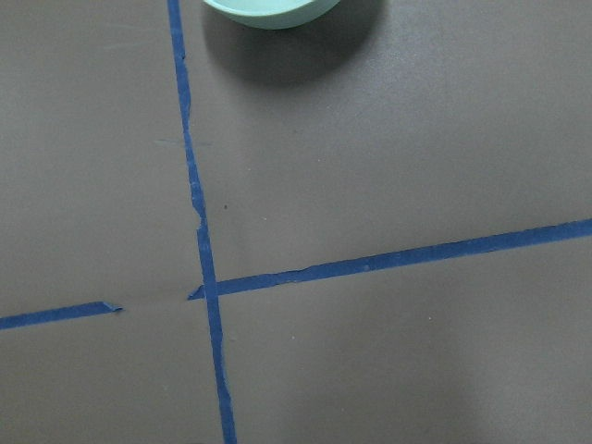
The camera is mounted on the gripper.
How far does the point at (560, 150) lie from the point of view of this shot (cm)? 26.6 cm.
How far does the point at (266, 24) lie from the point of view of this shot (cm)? 27.9 cm.
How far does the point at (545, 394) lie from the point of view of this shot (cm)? 26.1 cm.
